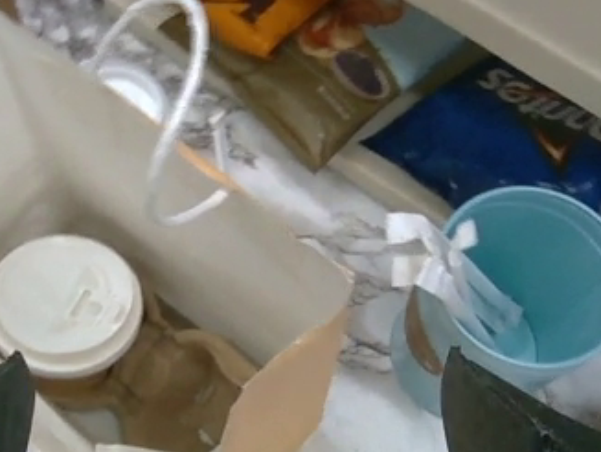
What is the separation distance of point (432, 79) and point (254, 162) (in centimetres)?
15.3

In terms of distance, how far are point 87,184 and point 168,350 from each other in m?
0.12

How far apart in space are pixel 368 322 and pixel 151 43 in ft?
1.00

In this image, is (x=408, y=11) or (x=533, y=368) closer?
(x=533, y=368)

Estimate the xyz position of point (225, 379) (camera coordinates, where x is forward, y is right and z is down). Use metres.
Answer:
(0.472, -0.050, 0.102)

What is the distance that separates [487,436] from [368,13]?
496mm

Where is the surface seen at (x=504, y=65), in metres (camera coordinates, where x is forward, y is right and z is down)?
(0.579, 0.158, -0.124)

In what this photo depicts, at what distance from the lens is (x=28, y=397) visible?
141 millimetres

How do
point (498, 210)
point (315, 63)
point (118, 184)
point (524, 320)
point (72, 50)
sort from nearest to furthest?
point (118, 184)
point (498, 210)
point (524, 320)
point (315, 63)
point (72, 50)

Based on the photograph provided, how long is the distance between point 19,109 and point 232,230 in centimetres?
14.0

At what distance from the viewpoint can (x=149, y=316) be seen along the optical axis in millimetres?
460

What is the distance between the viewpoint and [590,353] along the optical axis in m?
0.37

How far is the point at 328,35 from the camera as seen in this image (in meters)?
0.57

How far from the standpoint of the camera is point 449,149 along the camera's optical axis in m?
0.53

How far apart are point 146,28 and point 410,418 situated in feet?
1.25

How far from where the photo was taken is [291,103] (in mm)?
545

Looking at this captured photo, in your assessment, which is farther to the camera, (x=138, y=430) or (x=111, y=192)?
(x=138, y=430)

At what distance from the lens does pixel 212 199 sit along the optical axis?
280mm

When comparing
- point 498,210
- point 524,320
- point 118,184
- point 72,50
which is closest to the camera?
point 118,184

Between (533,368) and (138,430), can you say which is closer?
(533,368)

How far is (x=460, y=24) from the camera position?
377 mm

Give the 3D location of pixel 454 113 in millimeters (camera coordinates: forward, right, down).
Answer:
(547, 114, -83)

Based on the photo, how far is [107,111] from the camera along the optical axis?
1.045ft
